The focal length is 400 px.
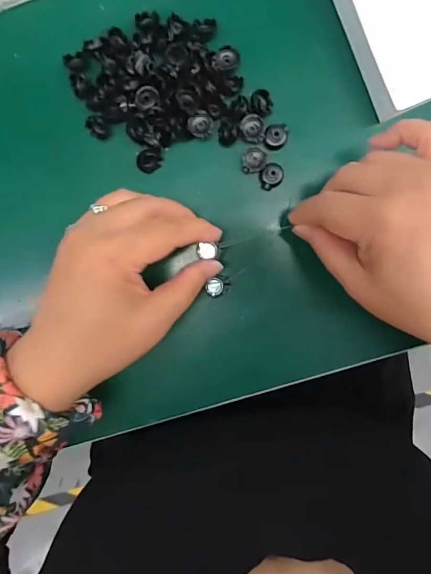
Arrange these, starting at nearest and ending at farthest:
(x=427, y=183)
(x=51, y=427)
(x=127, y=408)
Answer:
(x=427, y=183), (x=51, y=427), (x=127, y=408)

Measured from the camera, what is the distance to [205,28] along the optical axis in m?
0.260

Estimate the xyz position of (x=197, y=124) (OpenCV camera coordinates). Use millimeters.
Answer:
(-12, -108, 267)

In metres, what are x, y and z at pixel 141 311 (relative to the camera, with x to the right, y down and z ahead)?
(-0.040, 0.014, 0.219)

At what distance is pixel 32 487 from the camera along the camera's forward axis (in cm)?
26.3

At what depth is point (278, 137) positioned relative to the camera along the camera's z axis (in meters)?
0.265

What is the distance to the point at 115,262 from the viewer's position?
0.646 ft

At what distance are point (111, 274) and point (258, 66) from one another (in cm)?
18.3

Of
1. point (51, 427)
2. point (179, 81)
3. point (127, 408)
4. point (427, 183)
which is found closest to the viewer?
point (427, 183)

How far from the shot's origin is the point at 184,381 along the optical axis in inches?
12.08

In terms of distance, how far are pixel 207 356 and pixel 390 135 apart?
0.195 meters

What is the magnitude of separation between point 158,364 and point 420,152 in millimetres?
218

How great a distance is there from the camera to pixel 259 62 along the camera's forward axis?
0.898ft

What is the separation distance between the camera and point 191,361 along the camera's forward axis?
30.9 centimetres

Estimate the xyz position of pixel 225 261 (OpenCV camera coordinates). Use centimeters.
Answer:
(0.7, -1.9, 30.0)

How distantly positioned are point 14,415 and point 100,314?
0.225ft

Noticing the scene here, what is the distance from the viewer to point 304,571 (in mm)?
189

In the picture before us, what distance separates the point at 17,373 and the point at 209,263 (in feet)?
0.400

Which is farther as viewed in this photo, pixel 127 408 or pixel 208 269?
pixel 127 408

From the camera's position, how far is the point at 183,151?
27.4 centimetres

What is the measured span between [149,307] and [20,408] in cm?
8.3

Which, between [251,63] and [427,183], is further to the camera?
[251,63]

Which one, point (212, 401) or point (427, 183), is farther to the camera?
point (212, 401)
